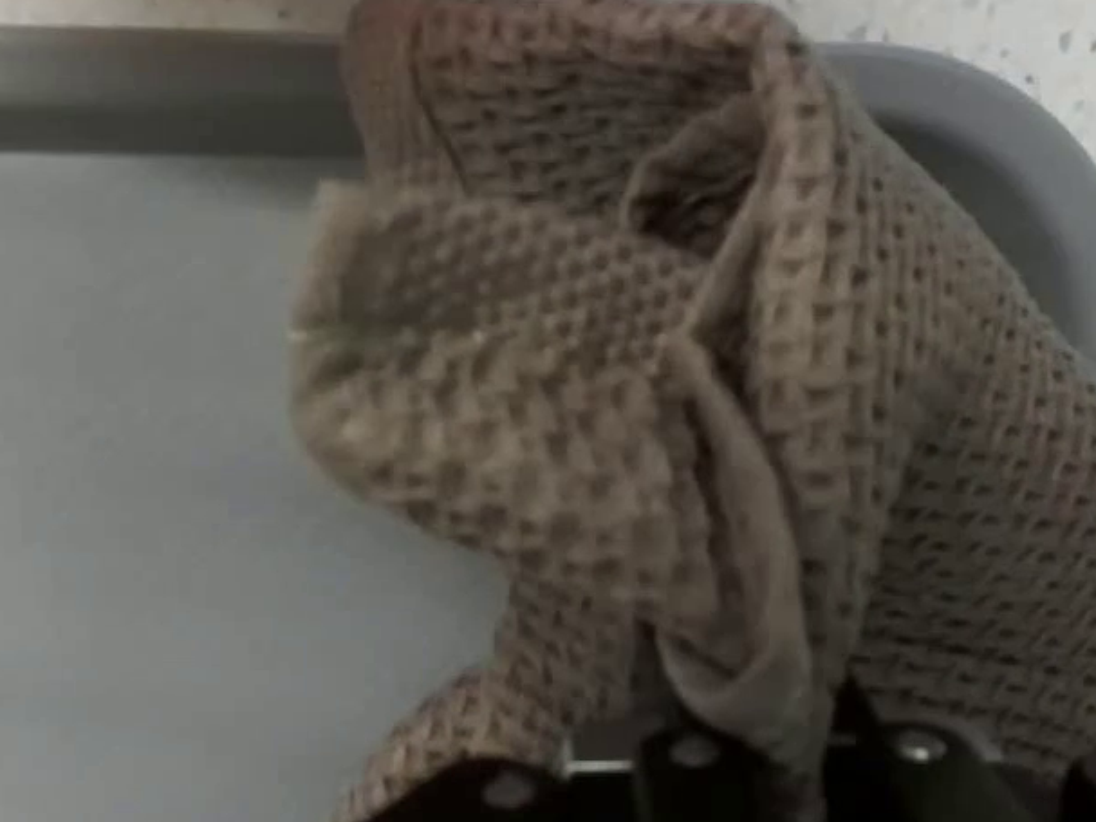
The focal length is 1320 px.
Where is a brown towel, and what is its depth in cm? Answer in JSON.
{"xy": [912, 385], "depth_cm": 13.4}
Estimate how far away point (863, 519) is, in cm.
13.1
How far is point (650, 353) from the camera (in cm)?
14.0
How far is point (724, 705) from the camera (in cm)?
12.7
